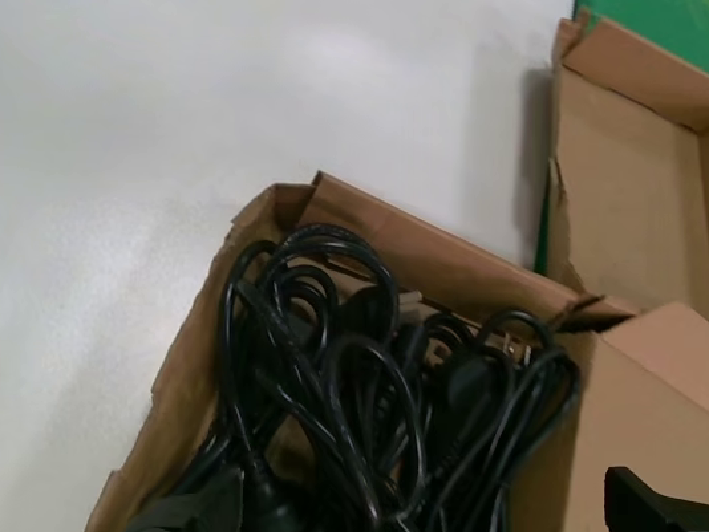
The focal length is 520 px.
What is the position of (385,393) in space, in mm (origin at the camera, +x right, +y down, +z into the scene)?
(16, 64, 262)

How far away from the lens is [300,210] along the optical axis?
0.964 ft

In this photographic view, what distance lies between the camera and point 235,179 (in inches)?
13.02

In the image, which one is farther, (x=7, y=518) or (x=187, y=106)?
(x=187, y=106)

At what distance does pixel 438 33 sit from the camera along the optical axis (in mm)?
422

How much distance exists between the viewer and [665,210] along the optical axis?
432 millimetres

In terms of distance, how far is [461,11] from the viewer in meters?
0.439

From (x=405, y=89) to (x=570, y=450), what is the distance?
0.900 ft

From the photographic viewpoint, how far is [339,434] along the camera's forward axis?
0.223 meters

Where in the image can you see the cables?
[368,393]

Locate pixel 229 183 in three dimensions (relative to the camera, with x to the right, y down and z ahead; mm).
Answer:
(-78, -51, 329)

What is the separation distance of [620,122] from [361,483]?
39.4cm

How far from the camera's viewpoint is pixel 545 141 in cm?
41.9

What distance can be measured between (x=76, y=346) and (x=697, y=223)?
483mm

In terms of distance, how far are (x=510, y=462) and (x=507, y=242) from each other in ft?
0.524

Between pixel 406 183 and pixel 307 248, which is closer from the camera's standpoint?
pixel 307 248

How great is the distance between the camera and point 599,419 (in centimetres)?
30.2

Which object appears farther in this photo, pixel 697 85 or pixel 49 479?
pixel 697 85
